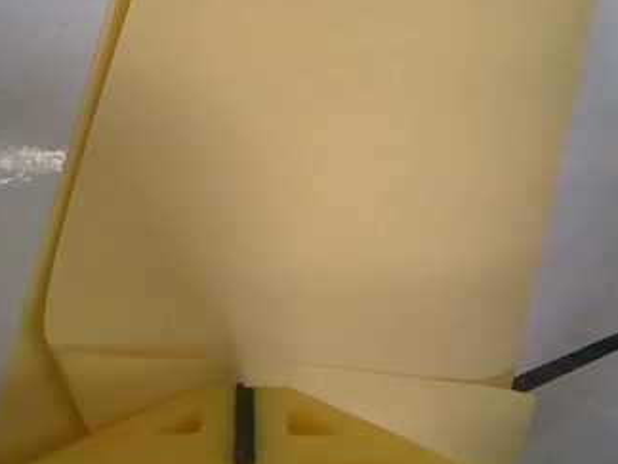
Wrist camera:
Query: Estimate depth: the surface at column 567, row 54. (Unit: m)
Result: Relative to the camera, the surface at column 567, row 54 sits at a depth of 0.143 m.
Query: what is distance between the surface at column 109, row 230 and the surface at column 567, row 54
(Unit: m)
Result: Between the surface at column 109, row 230 and the surface at column 567, row 54, the distance is 0.099 m.
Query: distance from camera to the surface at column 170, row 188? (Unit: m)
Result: Looking through the camera, the surface at column 170, row 188 is about 0.086 m away.
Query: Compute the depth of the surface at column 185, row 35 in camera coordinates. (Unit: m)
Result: The surface at column 185, row 35 is at a depth of 0.084 m.
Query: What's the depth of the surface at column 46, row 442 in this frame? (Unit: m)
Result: The camera is separated from the surface at column 46, row 442 by 0.081 m.
